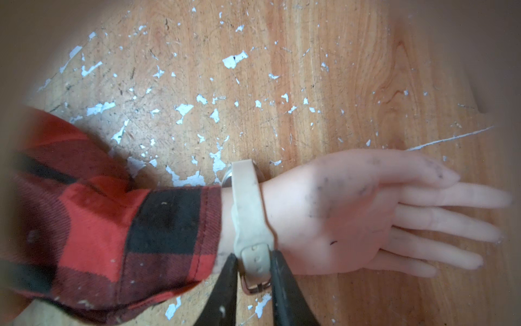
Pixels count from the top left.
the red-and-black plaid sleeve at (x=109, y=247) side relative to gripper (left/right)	Left
